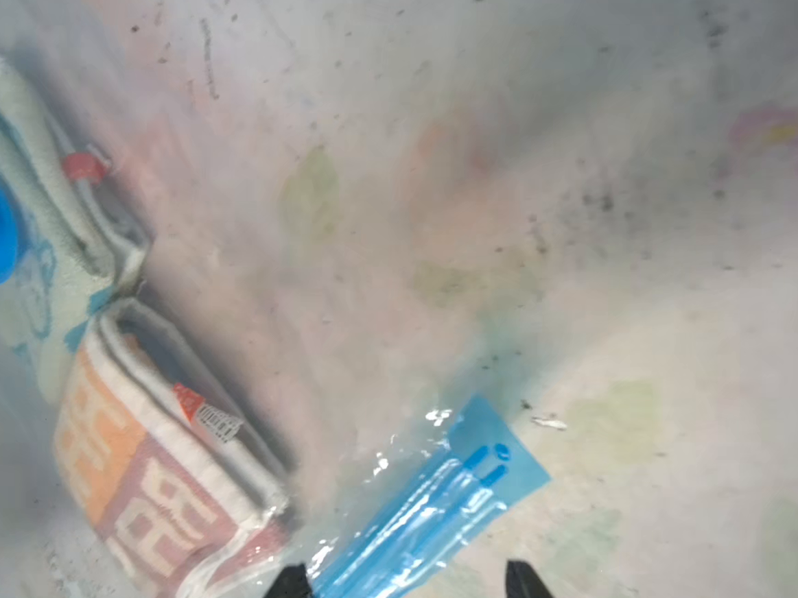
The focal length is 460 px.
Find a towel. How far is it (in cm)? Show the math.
Pixel: (171, 474)
Opposite edges: (79, 350), (249, 580)
Span in pixels = √((249 − 79)² + (580 − 350)²) = 286 px
Physical span ≈ 14.9 cm
Distance from the camera = focal length × physical span ÷ span in pixels = 460 × 14.9 ÷ 286 = 24.0 cm
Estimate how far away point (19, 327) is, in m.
0.30
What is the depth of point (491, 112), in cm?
15.1
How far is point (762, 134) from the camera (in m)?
0.12
